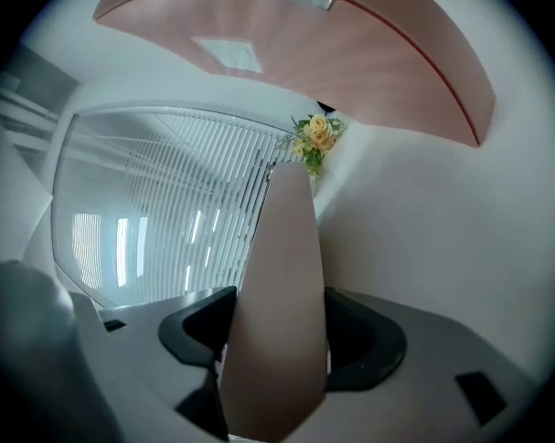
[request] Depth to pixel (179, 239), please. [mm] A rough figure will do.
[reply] 454
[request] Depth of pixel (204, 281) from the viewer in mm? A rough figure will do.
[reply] 477
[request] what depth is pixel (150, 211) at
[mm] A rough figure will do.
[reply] 425
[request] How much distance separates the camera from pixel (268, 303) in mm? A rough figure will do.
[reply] 76
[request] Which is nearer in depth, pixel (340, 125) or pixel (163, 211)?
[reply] pixel (340, 125)
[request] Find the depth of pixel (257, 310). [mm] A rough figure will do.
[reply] 73
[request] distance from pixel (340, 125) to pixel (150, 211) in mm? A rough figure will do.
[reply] 688
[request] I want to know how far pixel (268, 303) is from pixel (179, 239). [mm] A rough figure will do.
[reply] 522
